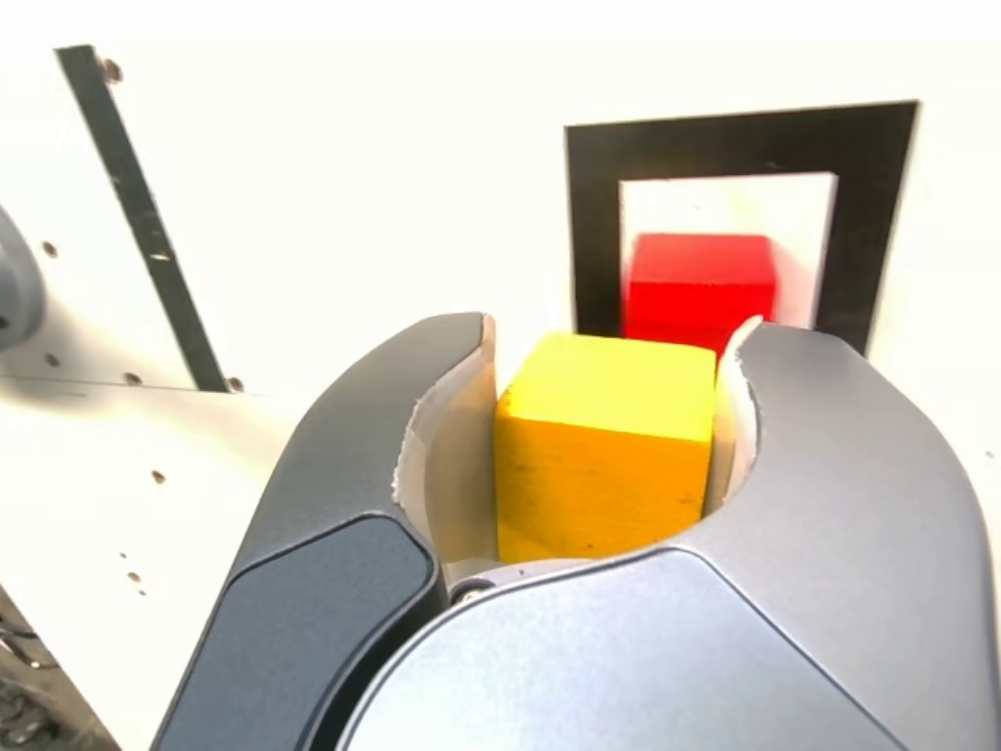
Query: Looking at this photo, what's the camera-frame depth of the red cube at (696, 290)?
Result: 6.3 in
